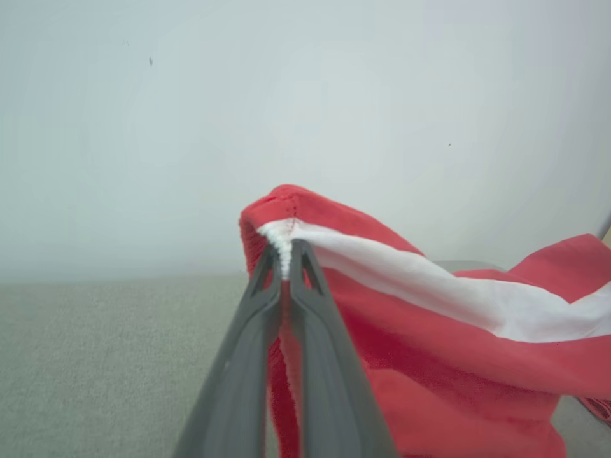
**From the camera, how far is the point at (573,42)?
A: 393 mm B: 622 mm C: 984 mm**
B

**Find the distance between the point at (18,74) and the camera.
A: 337 mm B: 216 mm**
A

**Which has the larger depth value, the point at (338,112) or the point at (71,210)?
A: the point at (71,210) B: the point at (338,112)**
B

**which one closer to camera, the point at (576,421) or the point at (463,162)?
A: the point at (576,421) B: the point at (463,162)**
A

**Distance, the point at (71,210) to the point at (212,289)?
A: 258 mm B: 438 mm**
A

**What is the distance between the camera and the point at (212,289)?
A: 115 mm B: 203 mm C: 359 mm**
C

**How far is the point at (576,421) to the point at (573,42)?
A: 7423 mm B: 699 mm C: 1536 mm D: 3377 mm**
B

